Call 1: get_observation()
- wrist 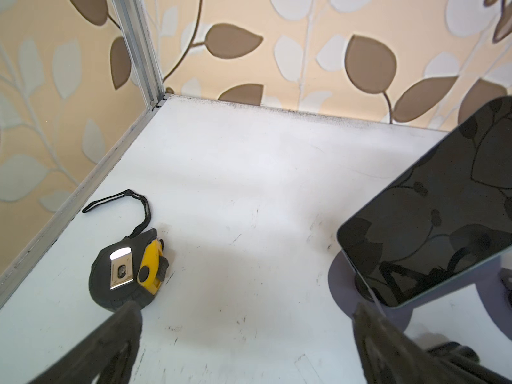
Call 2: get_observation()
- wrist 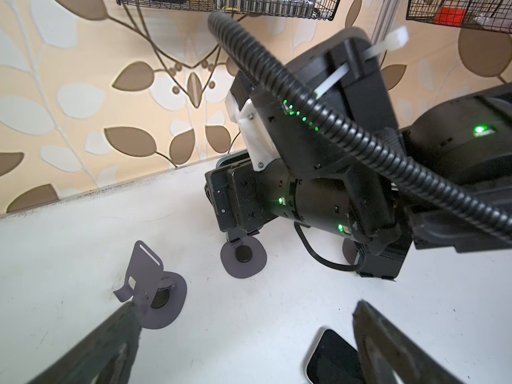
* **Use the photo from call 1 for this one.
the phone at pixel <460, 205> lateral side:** Right
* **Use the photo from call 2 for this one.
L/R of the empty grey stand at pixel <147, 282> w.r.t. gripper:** Left
